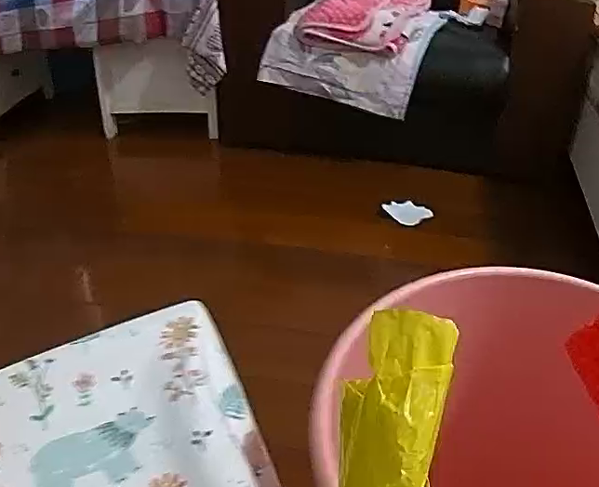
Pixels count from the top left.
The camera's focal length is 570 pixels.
Q: The point at [259, 320]: how much farther than the point at [474, 404]? In cm, please. Reply in plain English.
A: The depth offset of the point at [259, 320] relative to the point at [474, 404] is 71.5 centimetres.
Q: At what distance from the camera does the point at [77, 72] appear? In cm, please. Reply in plain English.
A: In camera coordinates, the point at [77, 72] has a depth of 208.4 centimetres.
Q: How far is the point at [113, 303] from me, looking through this camera? In cm, please. Reply in plain English.
A: The point at [113, 303] lies at roughly 110.7 centimetres from the camera.
Q: Estimate the distance from the camera to the point at [84, 83]. In cm, please. Reply in plain English.
A: The point at [84, 83] lies at roughly 210.2 centimetres from the camera.
Q: Is it the case that the point at [461, 438] is closer to the camera than the point at [210, 121]?
A: yes
Q: Estimate the true distance between the point at [77, 72] and the point at [113, 303]. In cm, please. Reply in plain English.
A: The direct distance between the point at [77, 72] and the point at [113, 303] works out to 136.3 centimetres.
Q: How far is it from the point at [461, 438] over to the point at [259, 320]? In cm, please. Reply in plain English.
A: The real-world distance between the point at [461, 438] and the point at [259, 320] is approximately 72.3 centimetres.
